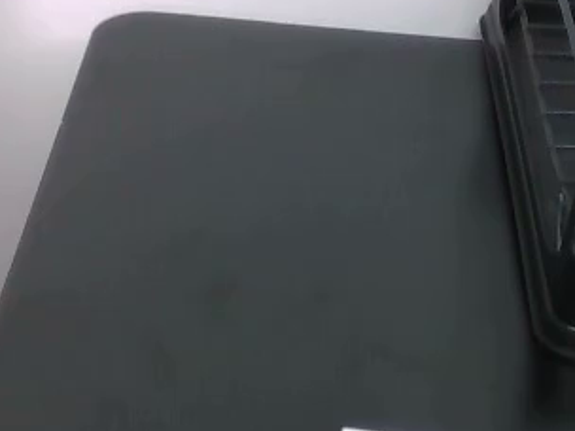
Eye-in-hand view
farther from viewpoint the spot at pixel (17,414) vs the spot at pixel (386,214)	The spot at pixel (386,214)
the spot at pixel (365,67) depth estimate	643 millimetres
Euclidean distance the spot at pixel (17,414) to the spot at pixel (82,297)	69 millimetres
